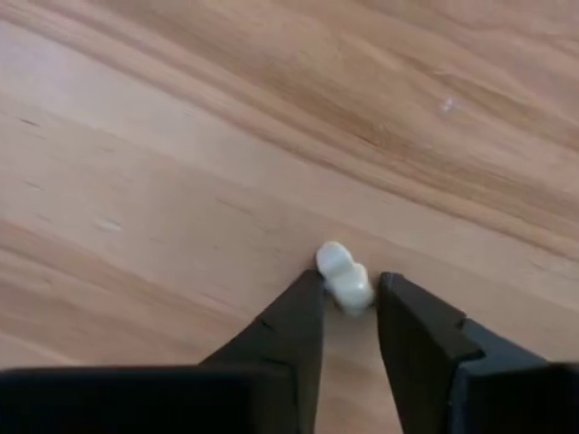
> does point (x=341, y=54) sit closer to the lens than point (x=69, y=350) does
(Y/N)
Y
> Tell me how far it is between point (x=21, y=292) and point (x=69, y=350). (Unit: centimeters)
2.2 cm
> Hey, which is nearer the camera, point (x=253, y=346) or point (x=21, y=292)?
point (x=253, y=346)
